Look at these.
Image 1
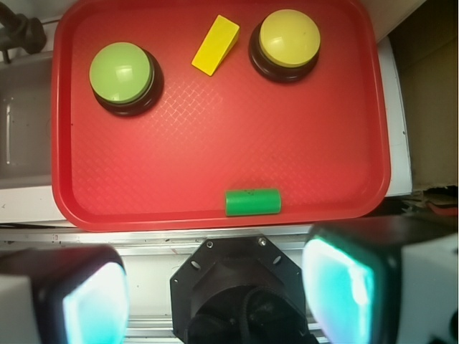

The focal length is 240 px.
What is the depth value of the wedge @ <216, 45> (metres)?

0.279 m

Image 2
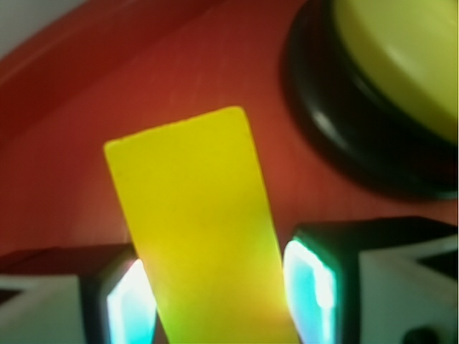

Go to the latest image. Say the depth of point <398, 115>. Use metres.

0.050 m

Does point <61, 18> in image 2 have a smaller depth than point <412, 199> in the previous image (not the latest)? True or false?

true

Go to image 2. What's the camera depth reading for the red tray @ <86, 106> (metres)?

0.076 m

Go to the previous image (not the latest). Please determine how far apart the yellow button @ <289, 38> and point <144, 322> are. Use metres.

0.373 m

